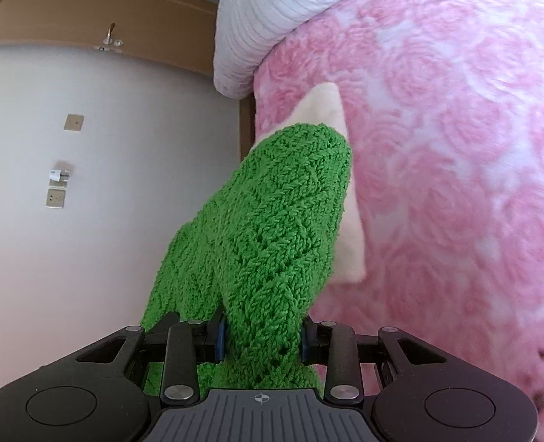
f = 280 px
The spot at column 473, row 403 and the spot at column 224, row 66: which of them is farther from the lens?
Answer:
the spot at column 224, row 66
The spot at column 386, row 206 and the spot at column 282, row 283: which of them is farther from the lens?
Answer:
the spot at column 386, row 206
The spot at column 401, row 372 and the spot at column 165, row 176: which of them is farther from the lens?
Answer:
the spot at column 165, row 176
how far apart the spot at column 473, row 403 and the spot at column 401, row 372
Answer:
1 inch
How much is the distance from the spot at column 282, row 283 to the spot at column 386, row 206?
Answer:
12 inches
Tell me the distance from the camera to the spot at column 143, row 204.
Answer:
47 inches
